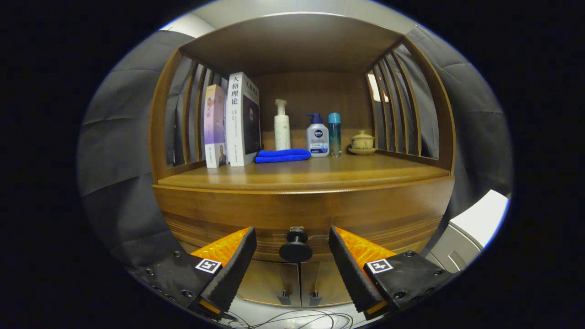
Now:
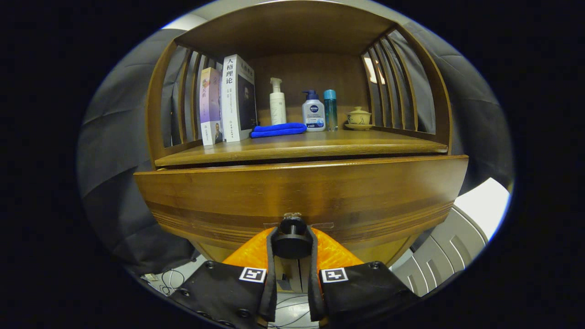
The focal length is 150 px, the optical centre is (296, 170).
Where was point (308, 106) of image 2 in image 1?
[312, 131]
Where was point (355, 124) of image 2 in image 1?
[358, 149]
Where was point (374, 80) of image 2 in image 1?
[377, 99]
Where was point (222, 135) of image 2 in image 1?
[226, 158]
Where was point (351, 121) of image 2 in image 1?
[355, 146]
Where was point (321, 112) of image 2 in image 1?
[326, 137]
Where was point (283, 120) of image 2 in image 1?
[287, 145]
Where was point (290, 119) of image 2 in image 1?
[295, 143]
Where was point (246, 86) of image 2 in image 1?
[250, 107]
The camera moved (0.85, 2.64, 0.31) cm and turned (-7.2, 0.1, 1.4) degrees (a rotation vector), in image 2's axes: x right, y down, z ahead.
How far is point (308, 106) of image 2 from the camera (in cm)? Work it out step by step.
Match in image 1: (312, 131)
Lens distortion: too large to triangulate
Depth by eye ≈ 36.6 cm
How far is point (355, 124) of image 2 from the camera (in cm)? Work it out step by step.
Match in image 1: (358, 149)
Lens distortion: too large to triangulate
Depth by eye ≈ 39.3 cm
